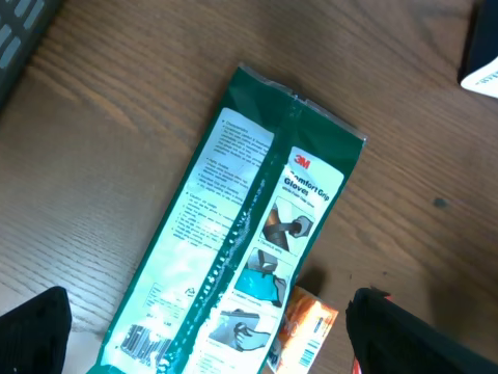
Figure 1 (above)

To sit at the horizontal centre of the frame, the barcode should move right.
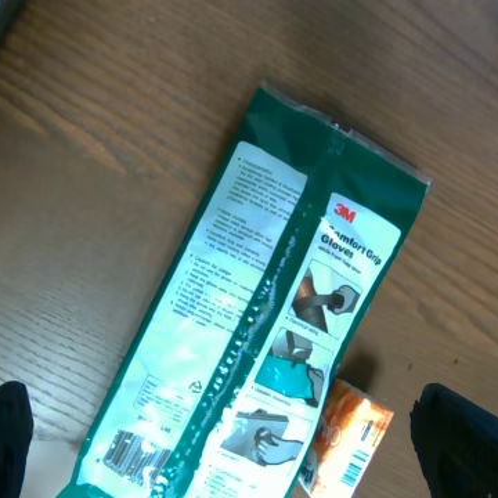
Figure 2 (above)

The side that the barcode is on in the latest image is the left.
